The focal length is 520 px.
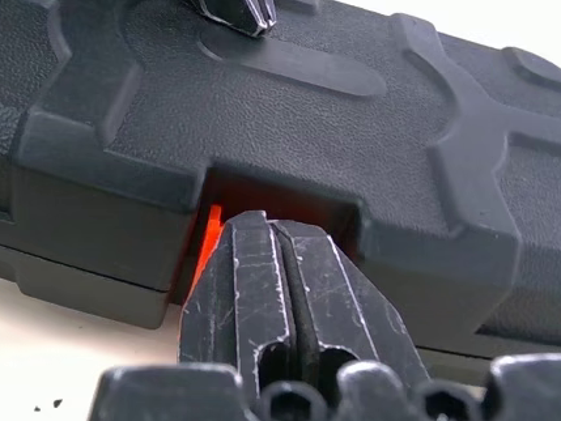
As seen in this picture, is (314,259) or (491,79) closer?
(314,259)

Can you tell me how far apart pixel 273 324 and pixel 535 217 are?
0.09 meters

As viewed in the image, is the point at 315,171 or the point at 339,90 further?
the point at 339,90

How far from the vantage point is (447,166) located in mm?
132

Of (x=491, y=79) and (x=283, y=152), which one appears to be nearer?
(x=283, y=152)

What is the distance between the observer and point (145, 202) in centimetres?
10.4

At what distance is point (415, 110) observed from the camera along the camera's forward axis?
151 mm

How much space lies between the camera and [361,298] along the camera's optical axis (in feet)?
0.23

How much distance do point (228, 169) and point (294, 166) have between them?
16 mm

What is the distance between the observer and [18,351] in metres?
0.13

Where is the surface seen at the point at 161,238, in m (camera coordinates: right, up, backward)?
(-0.025, -0.006, -0.110)

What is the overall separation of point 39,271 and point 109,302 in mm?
19

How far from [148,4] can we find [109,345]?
0.10 m

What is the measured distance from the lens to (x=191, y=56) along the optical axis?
0.453 ft

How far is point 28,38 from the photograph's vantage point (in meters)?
0.12

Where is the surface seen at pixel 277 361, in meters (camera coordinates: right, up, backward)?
(0.000, -0.018, -0.062)

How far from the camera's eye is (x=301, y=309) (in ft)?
0.22

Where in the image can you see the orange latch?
(209, 237)
